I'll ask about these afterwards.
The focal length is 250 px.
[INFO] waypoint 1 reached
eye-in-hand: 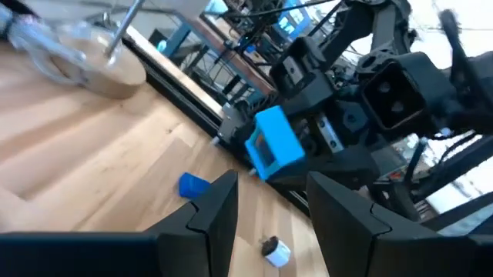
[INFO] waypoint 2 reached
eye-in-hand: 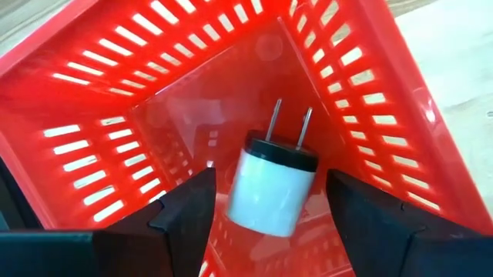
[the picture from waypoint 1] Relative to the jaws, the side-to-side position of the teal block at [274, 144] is 0.5 cm to the right.
